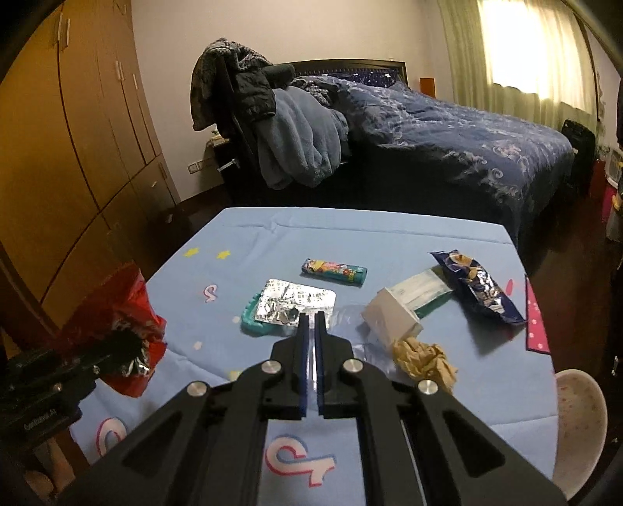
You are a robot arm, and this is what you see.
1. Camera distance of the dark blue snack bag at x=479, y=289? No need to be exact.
About 21 cm
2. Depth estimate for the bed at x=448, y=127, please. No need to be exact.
About 62 cm
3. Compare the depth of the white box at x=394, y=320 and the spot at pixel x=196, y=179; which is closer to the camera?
The white box at x=394, y=320
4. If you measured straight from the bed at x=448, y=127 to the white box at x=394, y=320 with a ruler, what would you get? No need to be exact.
About 75 cm
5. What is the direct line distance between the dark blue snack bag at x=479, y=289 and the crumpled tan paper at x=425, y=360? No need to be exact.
About 11 cm
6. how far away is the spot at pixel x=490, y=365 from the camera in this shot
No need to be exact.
About 16 cm
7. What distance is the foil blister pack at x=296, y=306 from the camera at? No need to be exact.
About 25 cm
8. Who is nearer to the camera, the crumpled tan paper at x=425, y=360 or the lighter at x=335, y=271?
The crumpled tan paper
